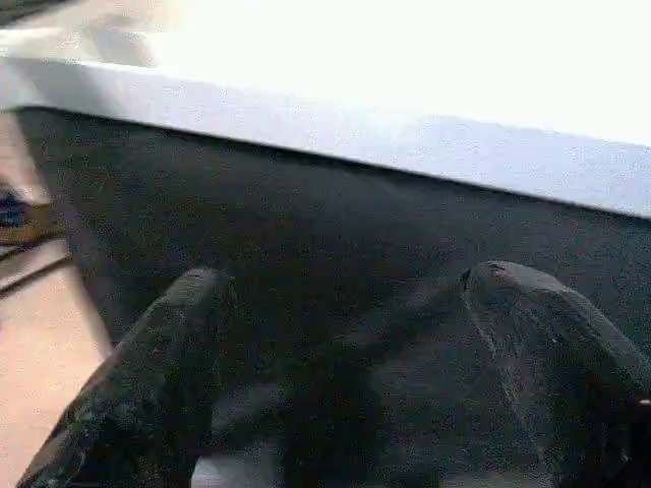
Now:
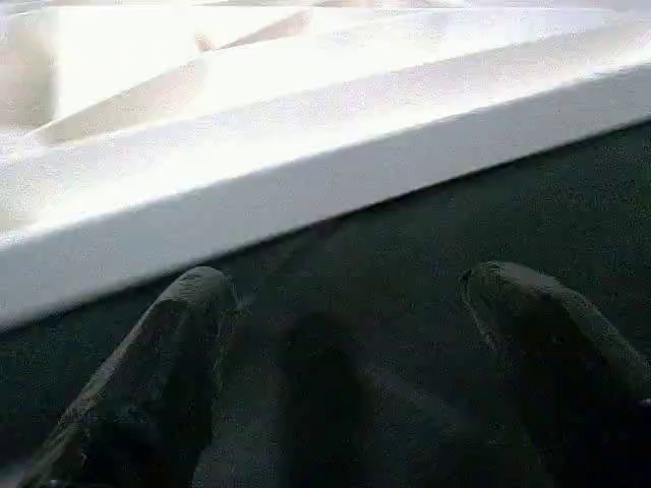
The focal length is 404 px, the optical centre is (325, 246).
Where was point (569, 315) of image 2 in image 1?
on the gripper
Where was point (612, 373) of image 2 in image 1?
on the gripper
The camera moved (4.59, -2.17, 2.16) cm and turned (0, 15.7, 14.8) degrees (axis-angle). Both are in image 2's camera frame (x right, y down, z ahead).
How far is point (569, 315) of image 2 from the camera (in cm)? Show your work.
In image 1: it moves with the camera, so can't triangulate
Estimated depth ≈ 7.1 cm
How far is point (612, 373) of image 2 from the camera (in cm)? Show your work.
In image 1: it moves with the camera, so can't triangulate
Estimated depth ≈ 6.2 cm
